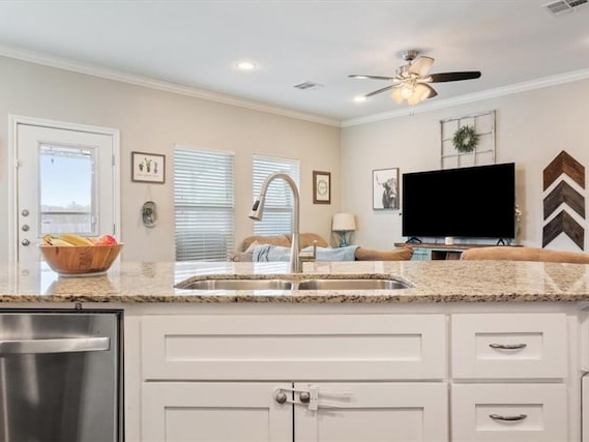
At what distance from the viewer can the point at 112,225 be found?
449 centimetres

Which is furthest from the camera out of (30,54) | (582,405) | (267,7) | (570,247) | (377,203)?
(377,203)

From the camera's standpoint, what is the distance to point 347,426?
1.22 metres

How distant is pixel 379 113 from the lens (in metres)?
6.33

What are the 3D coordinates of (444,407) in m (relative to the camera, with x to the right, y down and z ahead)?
(0.41, 0.51, 1.20)

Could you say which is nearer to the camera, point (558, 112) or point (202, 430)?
point (202, 430)

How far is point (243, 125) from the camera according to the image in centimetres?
569

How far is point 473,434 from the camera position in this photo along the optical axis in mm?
1205

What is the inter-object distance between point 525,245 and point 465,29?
2.64m

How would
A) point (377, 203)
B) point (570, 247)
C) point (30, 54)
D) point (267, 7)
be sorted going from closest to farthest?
point (267, 7), point (30, 54), point (570, 247), point (377, 203)

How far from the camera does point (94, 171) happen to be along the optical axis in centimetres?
439

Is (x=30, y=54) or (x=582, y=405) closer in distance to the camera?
(x=582, y=405)

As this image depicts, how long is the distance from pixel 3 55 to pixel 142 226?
6.46ft

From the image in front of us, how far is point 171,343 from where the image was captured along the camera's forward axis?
4.03 feet

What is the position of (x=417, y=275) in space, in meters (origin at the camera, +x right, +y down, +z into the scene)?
(0.46, 0.20, 1.64)

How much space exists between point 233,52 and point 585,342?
3626 mm

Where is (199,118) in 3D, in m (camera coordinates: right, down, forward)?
(-1.13, -1.22, 5.23)

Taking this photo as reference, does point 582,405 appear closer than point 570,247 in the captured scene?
Yes

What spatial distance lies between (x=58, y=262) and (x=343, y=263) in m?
1.19

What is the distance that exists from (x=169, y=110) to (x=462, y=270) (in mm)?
4074

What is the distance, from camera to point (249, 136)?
576 cm

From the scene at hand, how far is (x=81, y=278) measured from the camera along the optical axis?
5.11ft

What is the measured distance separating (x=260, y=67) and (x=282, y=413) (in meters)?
3.85
